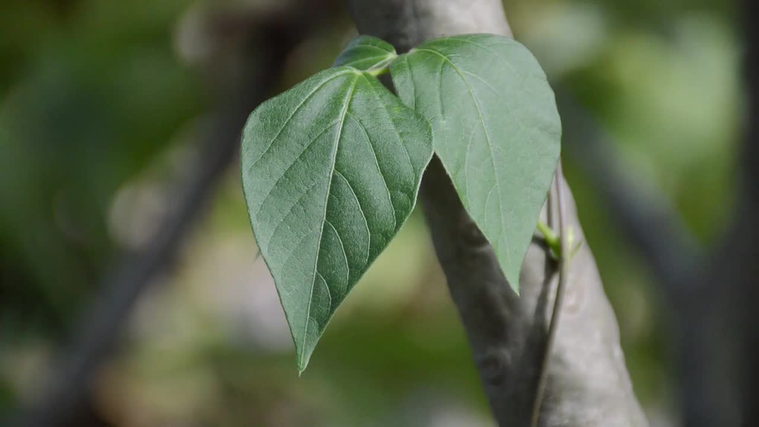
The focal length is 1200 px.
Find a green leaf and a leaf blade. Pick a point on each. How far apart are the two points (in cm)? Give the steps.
Green leaf: pixel (328, 188), depth ≈ 33.2 cm
Leaf blade: pixel (488, 132), depth ≈ 35.0 cm
Difference in the image plane ≈ 4.9 cm
Depth difference = 35.0 − 33.2 = 1.8 cm
Total distance = √(difference in the image plane² + depth difference²) = √(4.9² + 1.8²) = 5.2 cm
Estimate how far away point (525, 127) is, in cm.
35.5
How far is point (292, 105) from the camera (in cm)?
34.3
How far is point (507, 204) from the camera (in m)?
0.35
